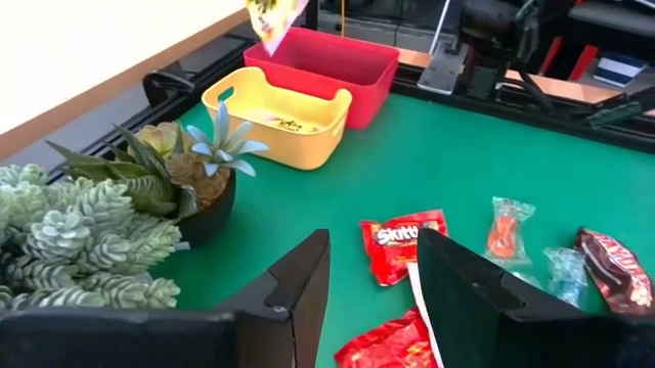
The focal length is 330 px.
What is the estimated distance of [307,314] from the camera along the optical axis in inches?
2.81

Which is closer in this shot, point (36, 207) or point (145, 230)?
point (36, 207)

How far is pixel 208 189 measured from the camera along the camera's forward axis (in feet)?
0.783

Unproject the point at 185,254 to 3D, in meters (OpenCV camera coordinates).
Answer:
(-0.126, 0.058, 0.288)

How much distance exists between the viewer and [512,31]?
1.275 ft

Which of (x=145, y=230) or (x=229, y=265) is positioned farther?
(x=229, y=265)

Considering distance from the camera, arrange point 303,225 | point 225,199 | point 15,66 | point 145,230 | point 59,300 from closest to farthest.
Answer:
1. point 59,300
2. point 145,230
3. point 225,199
4. point 303,225
5. point 15,66

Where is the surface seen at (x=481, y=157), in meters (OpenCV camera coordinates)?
(0.179, -0.035, 0.391)

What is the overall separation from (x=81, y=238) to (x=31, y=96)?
0.408m

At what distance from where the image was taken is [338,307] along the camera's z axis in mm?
258

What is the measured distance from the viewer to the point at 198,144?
23.7 cm

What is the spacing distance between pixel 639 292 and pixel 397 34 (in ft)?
8.917

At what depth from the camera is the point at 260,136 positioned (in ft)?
1.121

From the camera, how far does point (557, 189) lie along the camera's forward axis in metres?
0.358

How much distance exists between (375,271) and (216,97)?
25.8cm

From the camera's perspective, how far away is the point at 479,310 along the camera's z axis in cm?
6.4

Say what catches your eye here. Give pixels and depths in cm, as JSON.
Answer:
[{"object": "red packet", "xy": [401, 243], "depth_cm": 28.4}]

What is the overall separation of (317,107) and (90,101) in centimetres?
30.8
